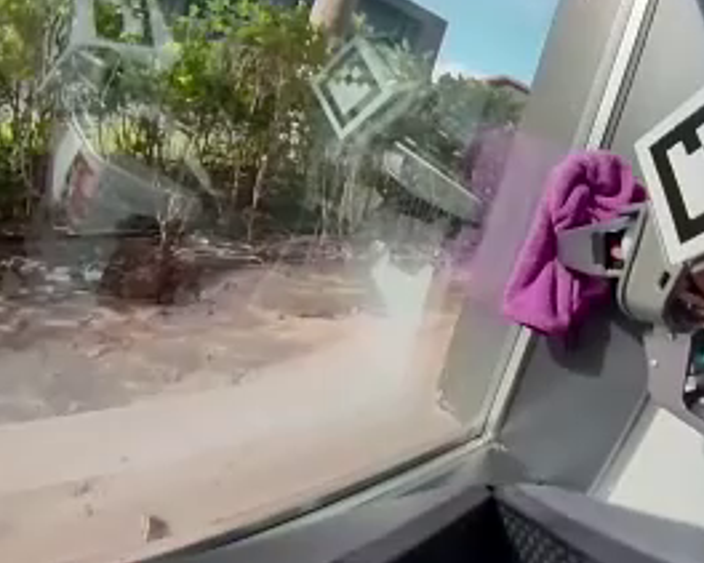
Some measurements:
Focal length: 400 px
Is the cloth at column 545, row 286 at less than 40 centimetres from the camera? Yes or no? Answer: Yes.
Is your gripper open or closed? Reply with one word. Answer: Closed
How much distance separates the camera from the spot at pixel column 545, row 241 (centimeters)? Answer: 27.0 centimetres.
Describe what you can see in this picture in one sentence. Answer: A gripper holds a purple cloth against a large window, with leafy shrubs and bare ground outside and faint reflections in the glass.
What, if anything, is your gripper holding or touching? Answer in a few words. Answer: A bunched purple cloth.
